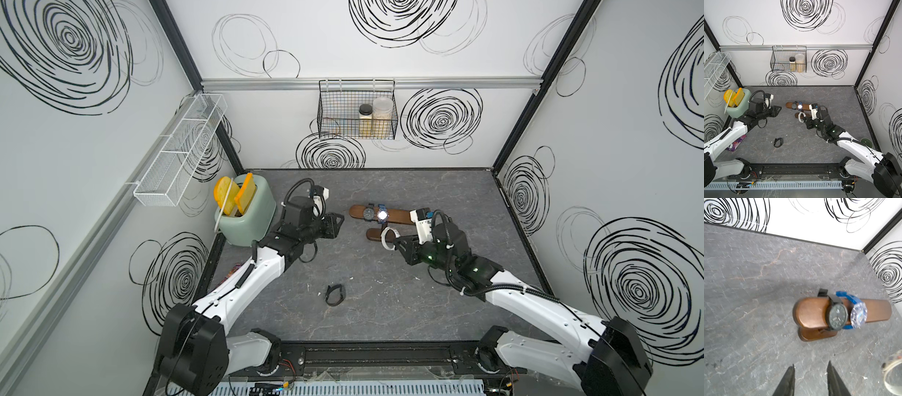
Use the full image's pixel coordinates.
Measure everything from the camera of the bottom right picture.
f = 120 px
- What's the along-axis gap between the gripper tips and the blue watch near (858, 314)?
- In the gripper's forward direction, the gap from the tips to the blue watch near (858, 314) measures 11.2 centimetres.
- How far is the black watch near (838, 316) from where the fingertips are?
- The separation between the fingertips and the black watch near (838, 316) measures 10.9 centimetres.
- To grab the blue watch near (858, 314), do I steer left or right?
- With respect to the fingers, the blue watch near (858, 314) is located on the right.
